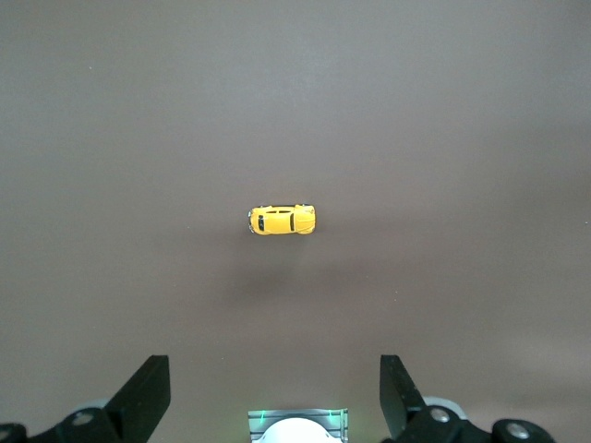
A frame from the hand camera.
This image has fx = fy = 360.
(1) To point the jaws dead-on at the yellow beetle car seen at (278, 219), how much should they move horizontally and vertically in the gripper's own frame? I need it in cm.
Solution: 2.2 centimeters left, then 3.6 centimeters up.
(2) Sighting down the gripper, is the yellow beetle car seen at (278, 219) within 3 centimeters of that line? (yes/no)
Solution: No.
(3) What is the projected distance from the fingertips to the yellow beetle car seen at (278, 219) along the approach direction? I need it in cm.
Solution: 41.3 centimeters.
